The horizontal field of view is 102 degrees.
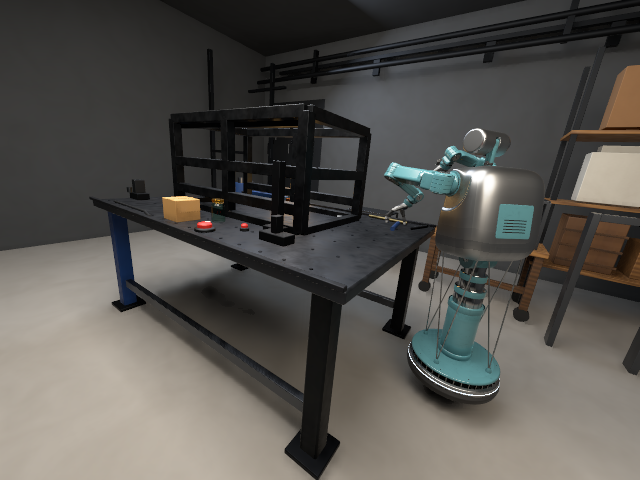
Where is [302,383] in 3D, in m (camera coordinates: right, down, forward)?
(-0.101, 0.827, 1.495)

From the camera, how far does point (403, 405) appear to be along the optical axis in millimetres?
1407

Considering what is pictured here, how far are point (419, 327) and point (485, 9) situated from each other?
4.01m

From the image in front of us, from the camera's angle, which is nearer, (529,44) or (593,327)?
(593,327)

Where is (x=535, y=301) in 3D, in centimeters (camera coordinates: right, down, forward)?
(231.7, 66.1, 279.1)

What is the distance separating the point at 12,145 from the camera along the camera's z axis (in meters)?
2.86

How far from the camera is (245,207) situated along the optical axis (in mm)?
2057

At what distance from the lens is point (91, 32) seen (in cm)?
317.2

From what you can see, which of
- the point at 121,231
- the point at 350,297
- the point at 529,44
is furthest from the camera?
the point at 529,44

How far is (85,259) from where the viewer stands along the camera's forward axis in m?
2.91

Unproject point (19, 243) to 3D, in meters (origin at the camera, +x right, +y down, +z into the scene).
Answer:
(-3.540, 0.041, 3.058)

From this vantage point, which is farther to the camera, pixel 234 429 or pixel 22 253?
pixel 22 253

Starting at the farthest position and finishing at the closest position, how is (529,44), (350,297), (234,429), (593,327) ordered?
(529,44) > (593,327) > (234,429) > (350,297)

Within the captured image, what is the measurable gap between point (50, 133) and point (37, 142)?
6.65 inches

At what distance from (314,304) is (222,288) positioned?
6.068ft

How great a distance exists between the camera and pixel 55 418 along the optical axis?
1193 millimetres

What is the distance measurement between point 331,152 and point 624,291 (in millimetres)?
4424

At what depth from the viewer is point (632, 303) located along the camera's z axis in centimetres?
294.2

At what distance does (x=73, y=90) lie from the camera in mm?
3153

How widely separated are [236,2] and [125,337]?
14.172 ft

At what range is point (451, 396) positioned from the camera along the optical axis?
1.28 metres

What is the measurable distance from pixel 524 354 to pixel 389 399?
1216mm

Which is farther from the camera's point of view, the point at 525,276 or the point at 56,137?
the point at 56,137
